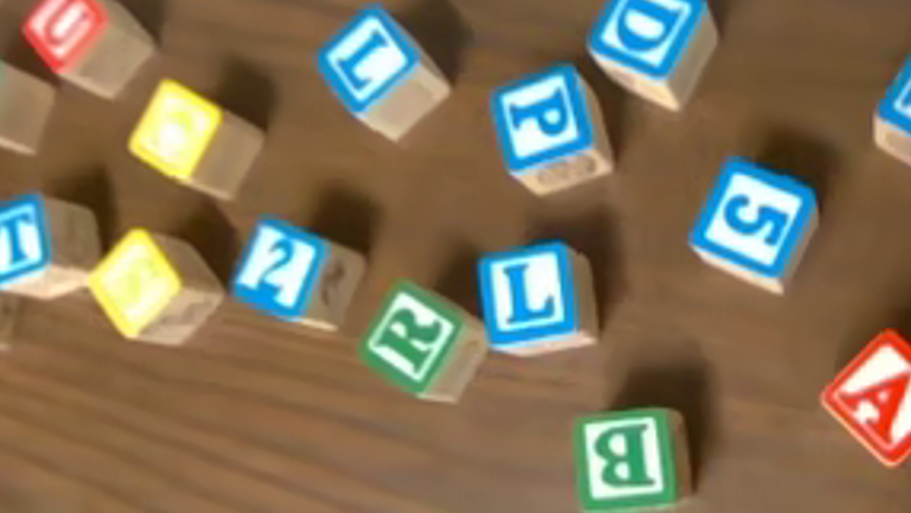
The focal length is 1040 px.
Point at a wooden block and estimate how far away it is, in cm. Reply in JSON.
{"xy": [654, 39], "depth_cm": 33.0}
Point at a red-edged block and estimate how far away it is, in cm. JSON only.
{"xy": [887, 396], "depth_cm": 29.9}
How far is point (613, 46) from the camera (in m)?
0.333
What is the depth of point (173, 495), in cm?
39.8
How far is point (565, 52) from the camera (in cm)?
37.1
